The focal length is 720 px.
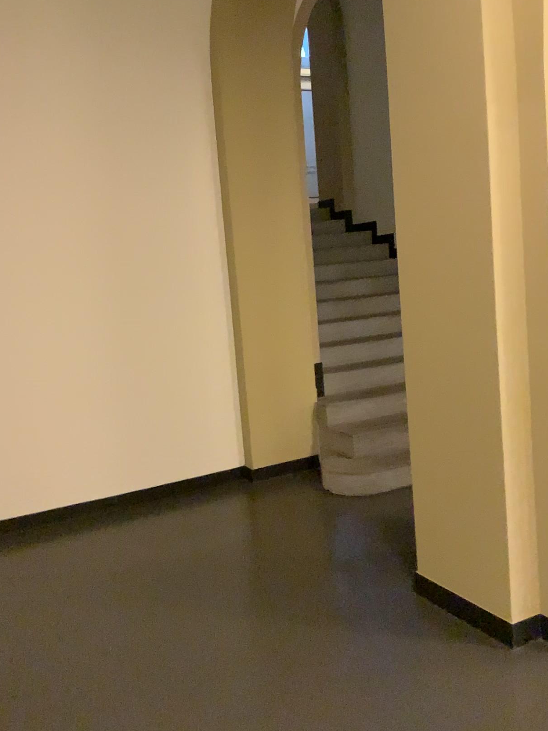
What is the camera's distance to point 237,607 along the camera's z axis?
10.3ft

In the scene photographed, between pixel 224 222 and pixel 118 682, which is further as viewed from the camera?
pixel 224 222

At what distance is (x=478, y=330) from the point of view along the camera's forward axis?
2.61 m

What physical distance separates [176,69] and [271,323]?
1.77 metres

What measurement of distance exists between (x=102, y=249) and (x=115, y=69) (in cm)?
111

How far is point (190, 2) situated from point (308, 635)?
150 inches

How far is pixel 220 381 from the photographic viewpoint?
4.90 meters

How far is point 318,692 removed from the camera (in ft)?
8.16

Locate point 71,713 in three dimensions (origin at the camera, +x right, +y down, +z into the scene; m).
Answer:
(-0.68, 1.16, 2.47)

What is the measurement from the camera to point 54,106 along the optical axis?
4225mm

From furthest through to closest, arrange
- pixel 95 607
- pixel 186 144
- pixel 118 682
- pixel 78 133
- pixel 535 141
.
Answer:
pixel 186 144
pixel 78 133
pixel 95 607
pixel 118 682
pixel 535 141

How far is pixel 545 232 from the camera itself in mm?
2461

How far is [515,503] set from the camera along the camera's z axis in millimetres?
2615

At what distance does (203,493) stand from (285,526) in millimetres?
863

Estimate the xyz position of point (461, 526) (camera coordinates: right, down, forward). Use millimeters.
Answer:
(731, 630, 2857)

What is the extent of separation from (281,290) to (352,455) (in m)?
1.22

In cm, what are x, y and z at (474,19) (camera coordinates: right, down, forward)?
(69, -119, 243)

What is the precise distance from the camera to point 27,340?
14.1ft

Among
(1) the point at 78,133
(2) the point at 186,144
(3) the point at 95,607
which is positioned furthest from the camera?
(2) the point at 186,144

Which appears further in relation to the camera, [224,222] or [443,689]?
[224,222]

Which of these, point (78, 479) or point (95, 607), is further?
point (78, 479)

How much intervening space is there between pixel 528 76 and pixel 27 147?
115 inches

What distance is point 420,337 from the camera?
2925mm
